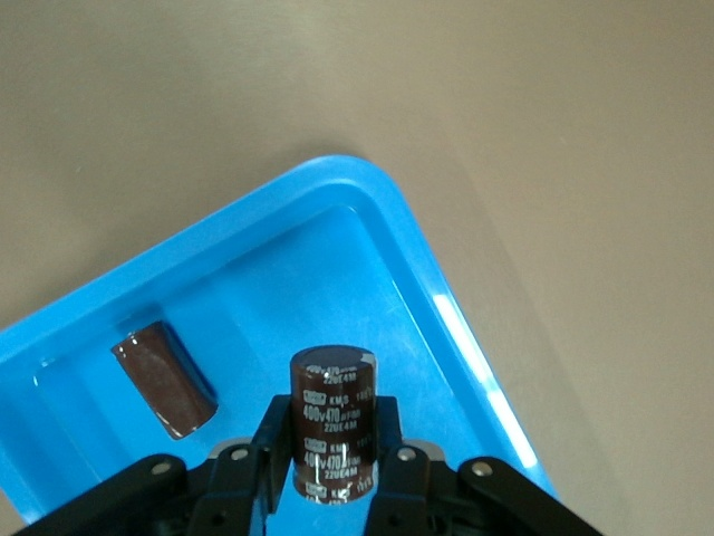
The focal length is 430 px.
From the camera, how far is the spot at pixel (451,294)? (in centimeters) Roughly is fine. 22 centimeters
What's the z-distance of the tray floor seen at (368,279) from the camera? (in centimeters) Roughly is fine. 25 centimeters
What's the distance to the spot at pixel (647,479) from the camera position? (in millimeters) 274 millimeters
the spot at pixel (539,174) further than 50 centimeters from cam no
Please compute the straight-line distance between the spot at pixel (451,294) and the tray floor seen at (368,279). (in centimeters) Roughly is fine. 5 centimeters
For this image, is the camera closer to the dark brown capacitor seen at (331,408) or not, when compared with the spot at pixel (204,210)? yes
